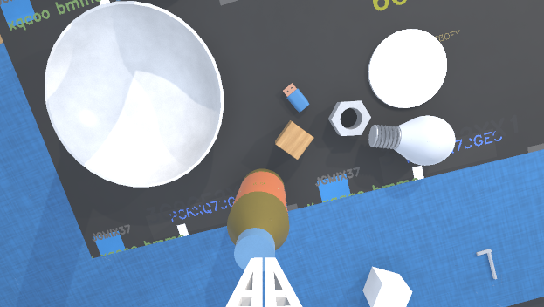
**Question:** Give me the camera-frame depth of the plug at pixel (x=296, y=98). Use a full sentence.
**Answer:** The estimated depth of the plug at pixel (x=296, y=98) from the camera is 13.4 in.

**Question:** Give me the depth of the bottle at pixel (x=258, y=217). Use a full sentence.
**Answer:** The estimated depth of the bottle at pixel (x=258, y=217) from the camera is 9.2 in.

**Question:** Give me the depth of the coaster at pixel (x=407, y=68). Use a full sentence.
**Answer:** The estimated depth of the coaster at pixel (x=407, y=68) from the camera is 13.4 in.

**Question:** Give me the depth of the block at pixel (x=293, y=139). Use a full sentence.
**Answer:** The estimated depth of the block at pixel (x=293, y=139) from the camera is 12.9 in.

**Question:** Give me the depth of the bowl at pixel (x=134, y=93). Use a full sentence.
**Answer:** The estimated depth of the bowl at pixel (x=134, y=93) from the camera is 13.6 in.

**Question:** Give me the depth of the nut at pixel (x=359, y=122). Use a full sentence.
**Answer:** The estimated depth of the nut at pixel (x=359, y=122) from the camera is 13.4 in.

